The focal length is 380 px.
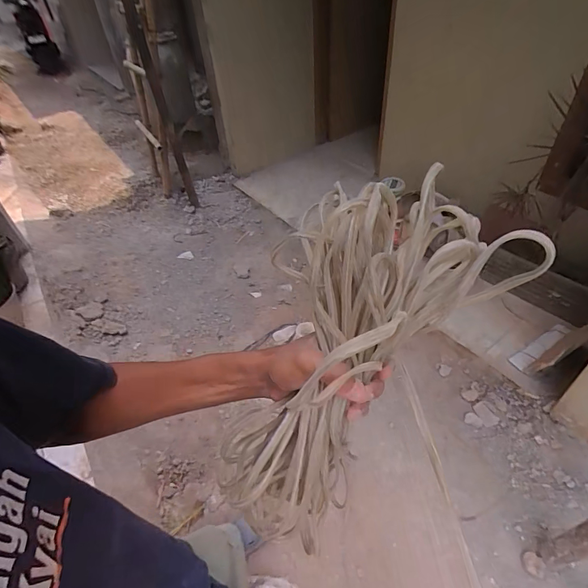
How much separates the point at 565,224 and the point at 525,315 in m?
0.529

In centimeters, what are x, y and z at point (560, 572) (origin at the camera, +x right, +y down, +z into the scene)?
(89.4, 93.4, 126.2)

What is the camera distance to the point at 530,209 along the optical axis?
7.124 feet

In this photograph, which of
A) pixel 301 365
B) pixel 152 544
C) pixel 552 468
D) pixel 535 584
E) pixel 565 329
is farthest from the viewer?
pixel 565 329

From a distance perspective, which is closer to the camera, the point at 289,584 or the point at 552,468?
the point at 289,584

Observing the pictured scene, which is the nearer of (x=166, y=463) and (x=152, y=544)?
(x=152, y=544)

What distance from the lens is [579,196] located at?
6.029ft

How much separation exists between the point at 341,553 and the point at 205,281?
6.191 ft

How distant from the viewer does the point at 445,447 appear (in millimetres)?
1582

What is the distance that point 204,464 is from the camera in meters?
1.642

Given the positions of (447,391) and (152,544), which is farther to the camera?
(447,391)

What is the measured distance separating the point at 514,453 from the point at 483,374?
40.8 cm

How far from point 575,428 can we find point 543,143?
142.7 cm

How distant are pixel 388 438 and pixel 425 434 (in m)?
1.558

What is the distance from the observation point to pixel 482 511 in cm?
140.4

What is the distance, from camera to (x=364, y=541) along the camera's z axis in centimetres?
135.5

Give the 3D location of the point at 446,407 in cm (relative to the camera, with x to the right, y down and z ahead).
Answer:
(70.1, 52.3, 173.4)

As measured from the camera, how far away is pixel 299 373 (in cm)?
34.9

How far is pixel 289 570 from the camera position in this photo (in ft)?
4.299

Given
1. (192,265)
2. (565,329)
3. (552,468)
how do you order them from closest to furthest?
(552,468), (565,329), (192,265)

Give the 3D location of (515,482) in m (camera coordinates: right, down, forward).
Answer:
(0.879, 0.749, 1.492)

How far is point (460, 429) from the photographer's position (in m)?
1.658

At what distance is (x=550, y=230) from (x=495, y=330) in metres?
0.617
